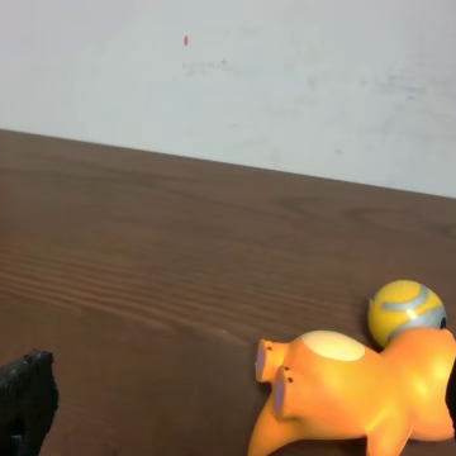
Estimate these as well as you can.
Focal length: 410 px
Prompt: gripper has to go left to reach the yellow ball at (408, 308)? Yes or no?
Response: no

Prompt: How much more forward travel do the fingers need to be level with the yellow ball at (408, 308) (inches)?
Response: 6.8 in

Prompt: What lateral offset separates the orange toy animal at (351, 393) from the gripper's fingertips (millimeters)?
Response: right: 57 mm

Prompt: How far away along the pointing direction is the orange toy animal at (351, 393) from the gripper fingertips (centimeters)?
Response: 8.8 cm

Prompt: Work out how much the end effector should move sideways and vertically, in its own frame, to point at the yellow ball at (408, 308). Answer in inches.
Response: right: 4.7 in, then down: 4.4 in

